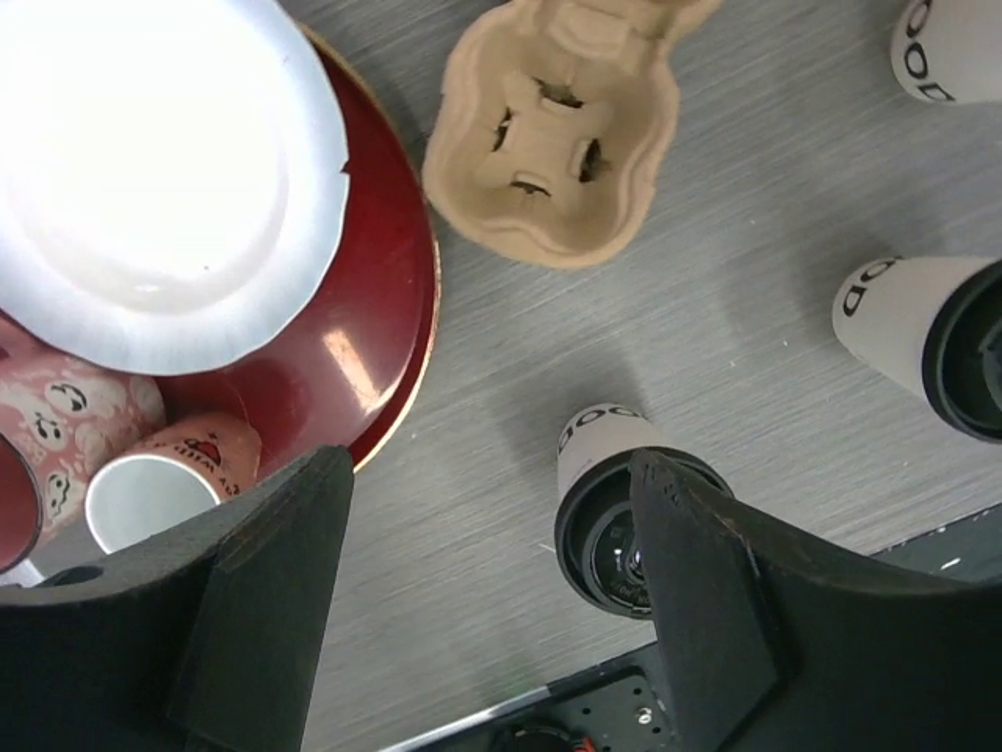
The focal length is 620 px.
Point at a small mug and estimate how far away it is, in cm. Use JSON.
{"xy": [165, 484], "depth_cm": 31.0}
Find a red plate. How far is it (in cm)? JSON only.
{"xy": [376, 312], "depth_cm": 36.5}
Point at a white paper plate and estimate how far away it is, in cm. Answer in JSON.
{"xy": [158, 157], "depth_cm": 32.6}
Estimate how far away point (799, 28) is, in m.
0.331
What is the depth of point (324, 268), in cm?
31.4
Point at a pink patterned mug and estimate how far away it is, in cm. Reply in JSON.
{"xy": [63, 422], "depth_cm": 28.9}
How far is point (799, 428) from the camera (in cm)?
39.9
